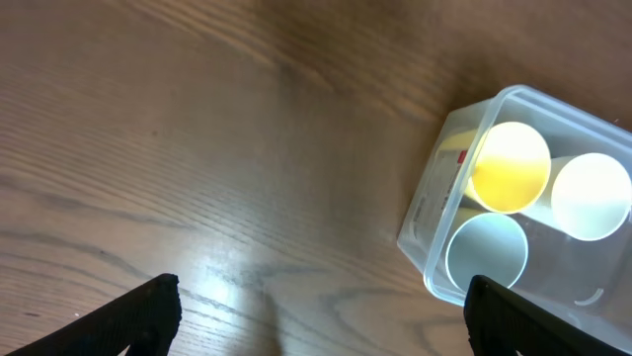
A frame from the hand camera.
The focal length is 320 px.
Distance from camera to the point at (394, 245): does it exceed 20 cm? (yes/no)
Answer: Yes.
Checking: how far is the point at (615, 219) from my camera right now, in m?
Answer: Around 0.286 m.
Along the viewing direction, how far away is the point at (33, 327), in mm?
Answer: Around 318 mm.
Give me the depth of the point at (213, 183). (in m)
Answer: Around 0.325 m.
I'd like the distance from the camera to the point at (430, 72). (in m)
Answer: Around 0.341 m.
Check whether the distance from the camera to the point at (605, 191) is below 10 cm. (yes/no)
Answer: No.
